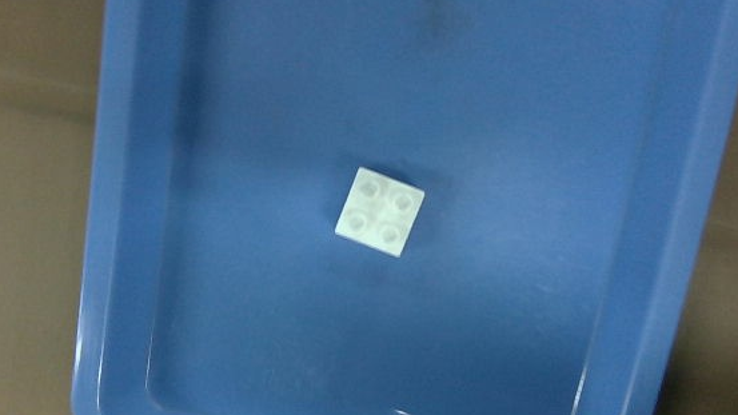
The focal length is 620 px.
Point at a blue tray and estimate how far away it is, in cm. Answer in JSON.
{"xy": [469, 380], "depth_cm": 32.2}
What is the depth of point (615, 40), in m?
0.29
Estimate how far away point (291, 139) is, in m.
0.30
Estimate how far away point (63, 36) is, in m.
0.29
